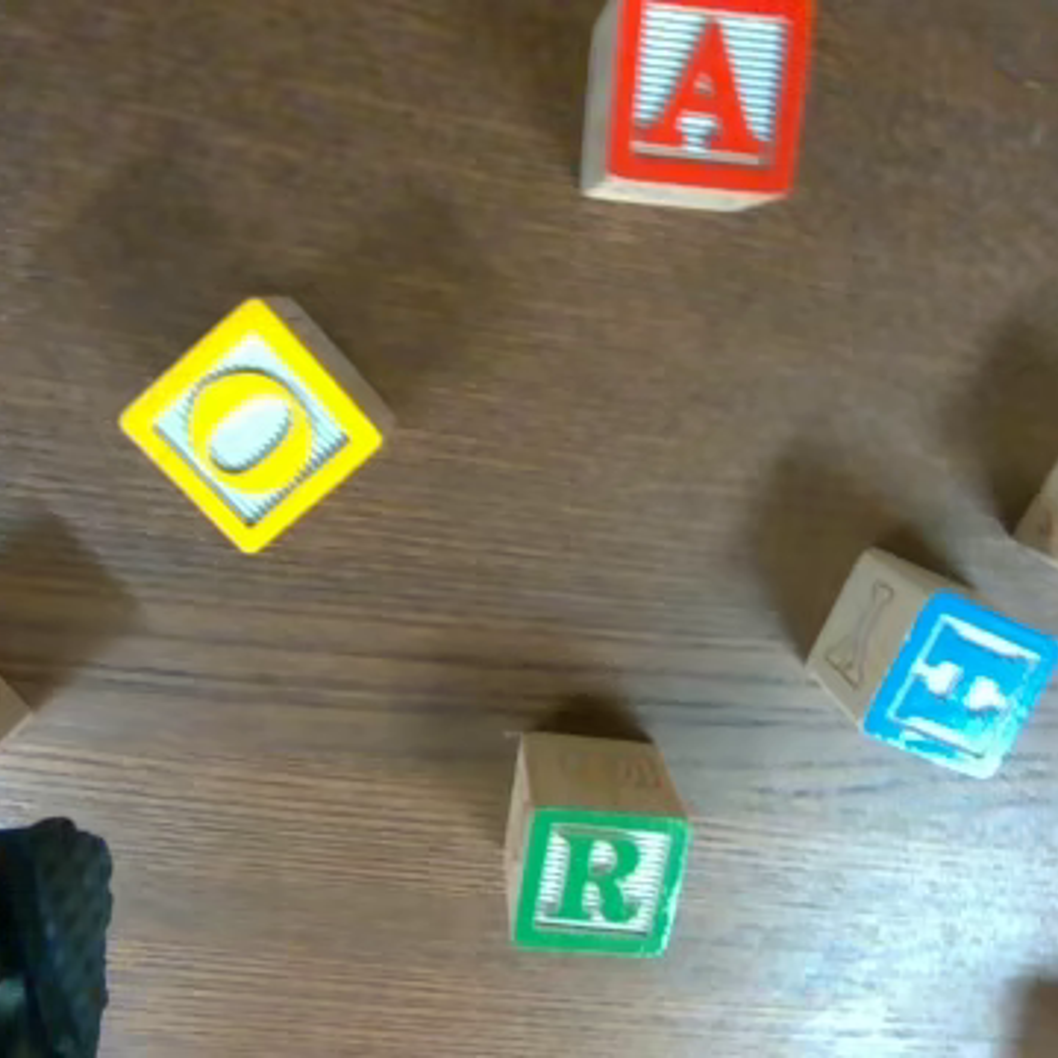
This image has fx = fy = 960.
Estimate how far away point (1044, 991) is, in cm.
23.3
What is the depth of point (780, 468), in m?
0.19
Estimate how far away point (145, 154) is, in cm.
16.8
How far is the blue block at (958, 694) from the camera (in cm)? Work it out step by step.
Physical span ≈ 3.0 cm
Opposite edges: (927, 759), (999, 614)
Span in pixels = sqrt((999 - 927)^2 + (759 - 614)^2) = 162 px
Depth = focal length * physical span / span in pixels = 960 * 3.0 / 162 = 17.8 cm
